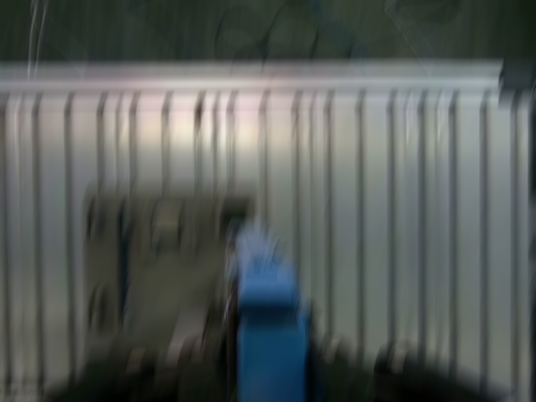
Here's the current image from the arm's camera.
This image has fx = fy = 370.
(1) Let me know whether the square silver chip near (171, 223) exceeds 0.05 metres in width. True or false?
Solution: False.
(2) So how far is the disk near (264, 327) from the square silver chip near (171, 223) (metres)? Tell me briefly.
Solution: Close to 0.342 metres.
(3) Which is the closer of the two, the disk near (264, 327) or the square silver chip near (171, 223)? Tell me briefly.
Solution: the disk
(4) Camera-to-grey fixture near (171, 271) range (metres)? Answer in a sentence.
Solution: That's 0.451 metres.
